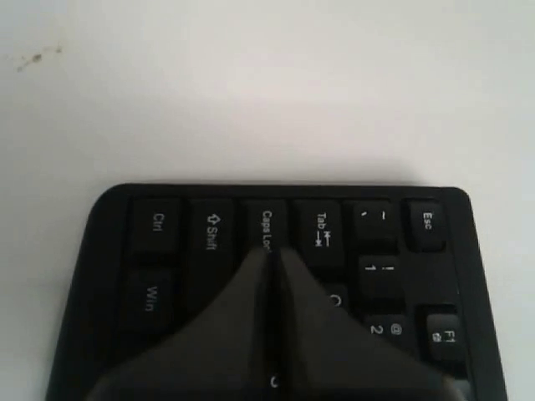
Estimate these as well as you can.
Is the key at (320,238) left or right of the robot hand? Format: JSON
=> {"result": "right"}
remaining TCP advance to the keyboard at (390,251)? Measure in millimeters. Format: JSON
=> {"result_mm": 25}
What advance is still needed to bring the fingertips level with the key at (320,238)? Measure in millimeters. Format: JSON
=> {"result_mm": 25}
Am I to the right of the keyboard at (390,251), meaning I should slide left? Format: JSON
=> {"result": false}
